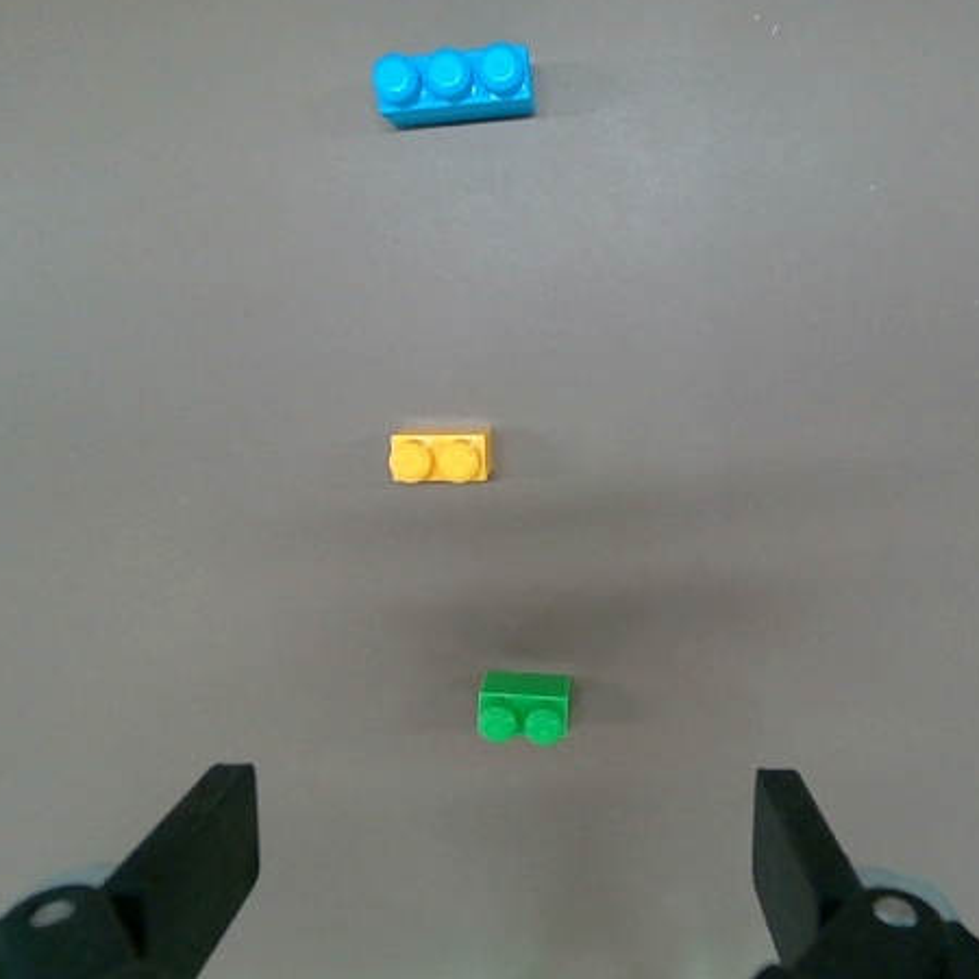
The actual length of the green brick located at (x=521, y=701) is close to 6.2cm.
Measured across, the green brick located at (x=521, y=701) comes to 4.3cm.
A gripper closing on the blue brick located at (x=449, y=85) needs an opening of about 4.5cm.
